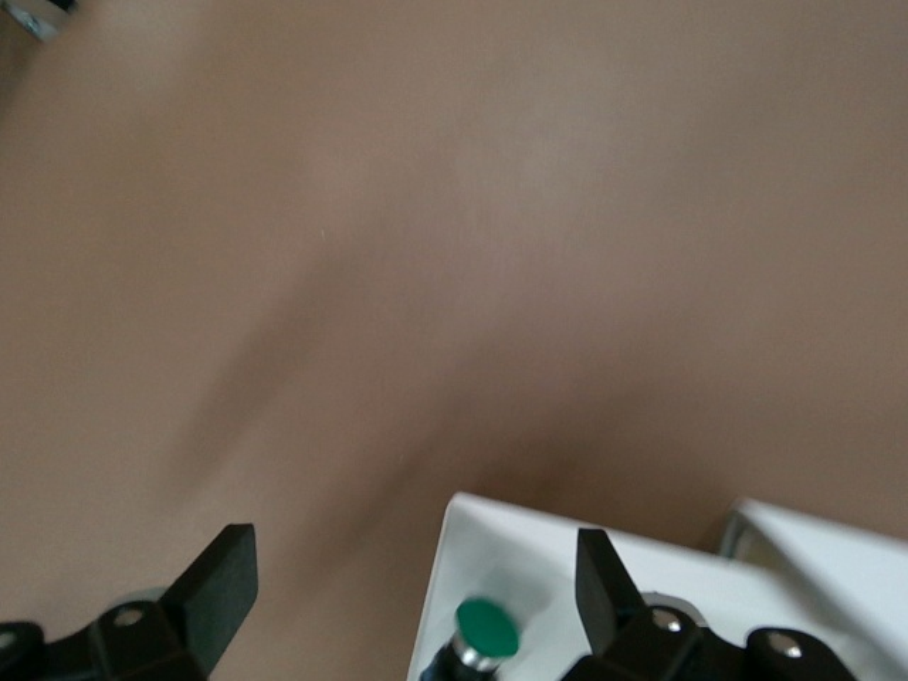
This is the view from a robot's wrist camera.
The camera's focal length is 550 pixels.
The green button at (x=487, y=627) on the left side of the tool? no
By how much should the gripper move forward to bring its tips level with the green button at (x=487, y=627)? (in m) approximately 0.116 metres
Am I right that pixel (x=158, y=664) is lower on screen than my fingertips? yes
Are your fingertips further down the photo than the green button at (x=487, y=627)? no
